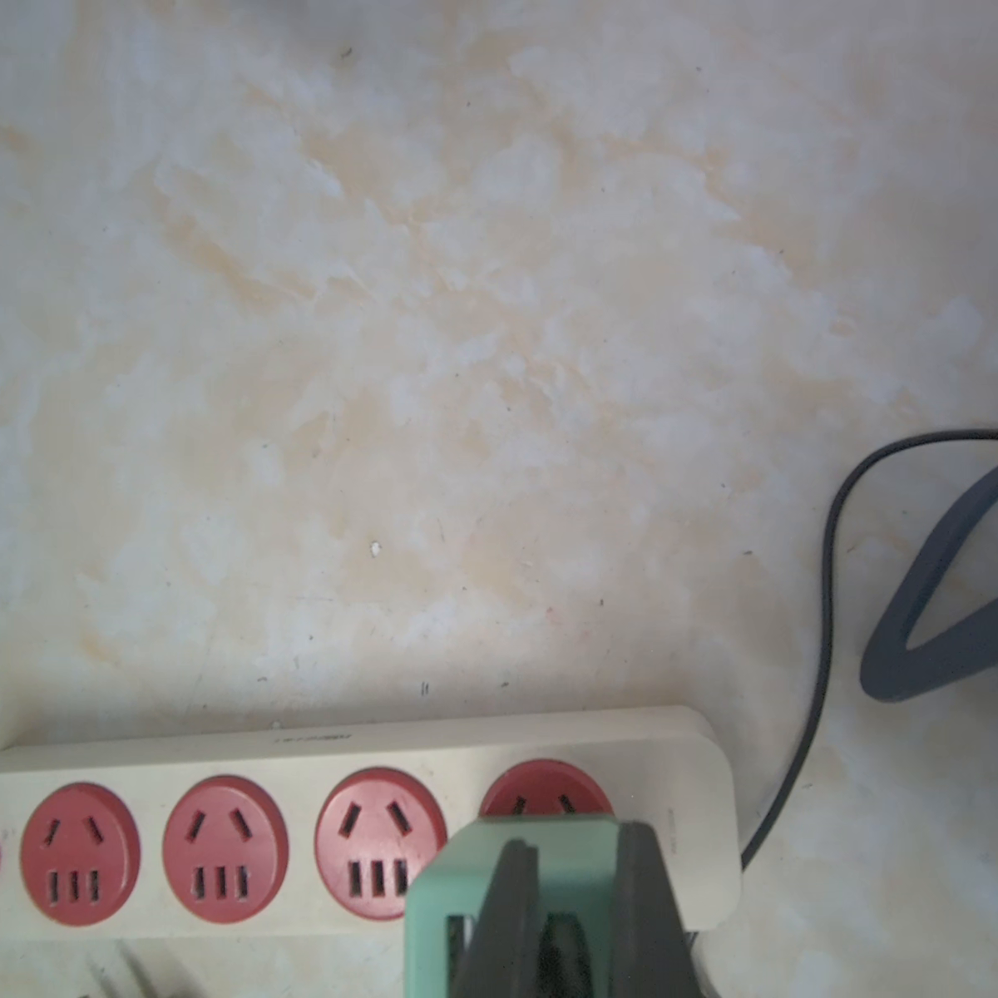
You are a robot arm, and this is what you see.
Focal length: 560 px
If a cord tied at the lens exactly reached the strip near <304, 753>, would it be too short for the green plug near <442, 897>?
No.

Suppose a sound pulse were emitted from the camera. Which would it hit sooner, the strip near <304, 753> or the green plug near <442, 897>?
The green plug.

